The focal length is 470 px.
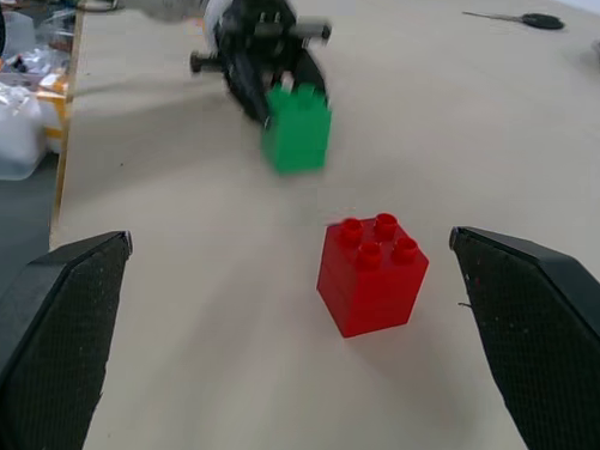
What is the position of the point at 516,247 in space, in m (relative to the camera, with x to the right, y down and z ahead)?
(0.038, 0.004, 0.086)

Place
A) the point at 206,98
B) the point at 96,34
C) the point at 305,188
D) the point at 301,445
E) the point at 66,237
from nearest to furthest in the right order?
the point at 301,445 < the point at 66,237 < the point at 305,188 < the point at 206,98 < the point at 96,34

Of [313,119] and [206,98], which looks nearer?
[313,119]

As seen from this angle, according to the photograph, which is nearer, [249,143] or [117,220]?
[117,220]

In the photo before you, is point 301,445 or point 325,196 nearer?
point 301,445

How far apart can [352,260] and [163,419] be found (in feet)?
0.29

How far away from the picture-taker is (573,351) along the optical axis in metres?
0.07

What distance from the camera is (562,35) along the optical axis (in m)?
0.64

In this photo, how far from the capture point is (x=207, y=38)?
34.5 cm

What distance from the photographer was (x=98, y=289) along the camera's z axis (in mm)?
82

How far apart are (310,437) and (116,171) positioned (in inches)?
7.58

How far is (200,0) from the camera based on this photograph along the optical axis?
35.7cm

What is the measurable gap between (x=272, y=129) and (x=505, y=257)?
208 millimetres

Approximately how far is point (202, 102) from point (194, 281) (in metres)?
0.19

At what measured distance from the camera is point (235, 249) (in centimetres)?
23.4

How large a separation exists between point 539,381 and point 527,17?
75.6 cm

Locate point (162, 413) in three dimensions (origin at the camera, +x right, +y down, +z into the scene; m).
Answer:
(-0.048, 0.065, 0.163)

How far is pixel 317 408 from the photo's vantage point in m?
0.17

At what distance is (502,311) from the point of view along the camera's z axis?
0.286 feet

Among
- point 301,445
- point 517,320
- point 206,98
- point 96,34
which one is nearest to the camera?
point 517,320

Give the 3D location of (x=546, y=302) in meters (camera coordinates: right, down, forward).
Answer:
(0.037, 0.012, 0.074)

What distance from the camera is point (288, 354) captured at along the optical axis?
189 mm

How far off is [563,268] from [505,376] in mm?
22
